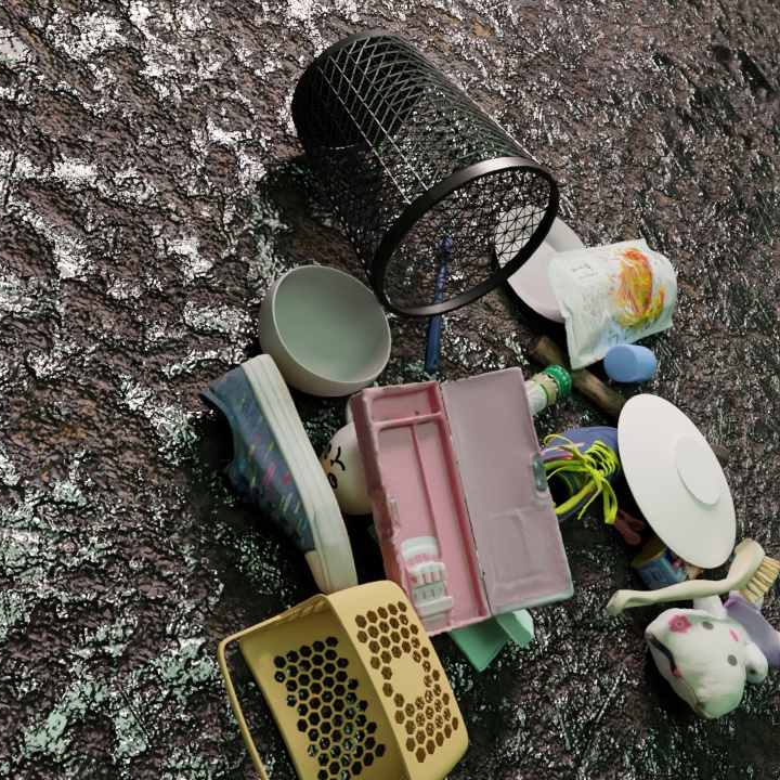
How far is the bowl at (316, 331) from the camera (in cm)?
99.1
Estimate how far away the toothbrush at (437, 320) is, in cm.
115.1
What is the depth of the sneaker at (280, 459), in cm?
90.1
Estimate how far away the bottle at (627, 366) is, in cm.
129.2
